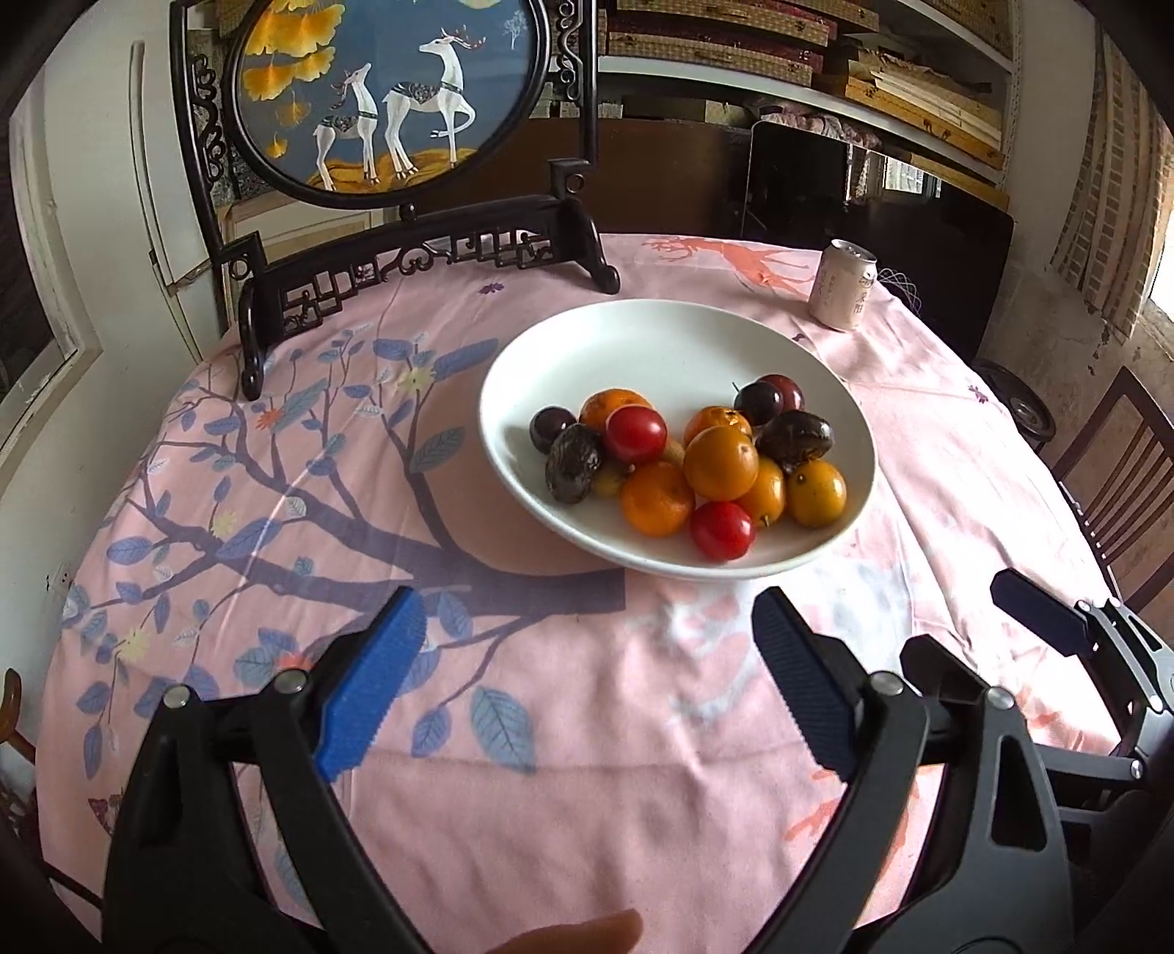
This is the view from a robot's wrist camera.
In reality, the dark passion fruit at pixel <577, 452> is 26 mm wide.
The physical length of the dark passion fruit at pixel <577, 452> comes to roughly 41 mm.
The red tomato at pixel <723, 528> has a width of 29 mm.
